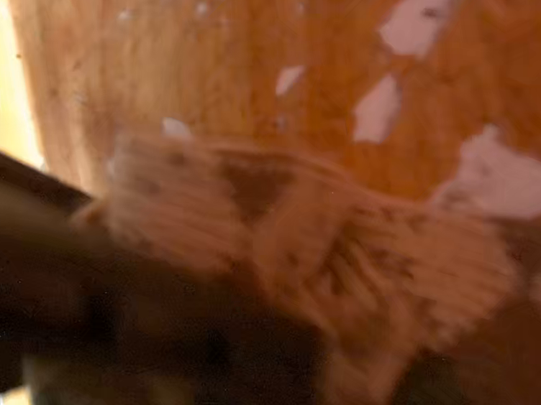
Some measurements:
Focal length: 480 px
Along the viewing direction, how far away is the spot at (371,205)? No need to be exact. 3 inches
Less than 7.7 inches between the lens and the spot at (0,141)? Yes
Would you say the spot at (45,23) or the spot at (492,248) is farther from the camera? The spot at (45,23)
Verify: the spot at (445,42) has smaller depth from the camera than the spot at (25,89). Yes
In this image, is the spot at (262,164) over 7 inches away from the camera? No
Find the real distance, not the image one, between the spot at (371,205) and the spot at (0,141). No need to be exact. 4 inches
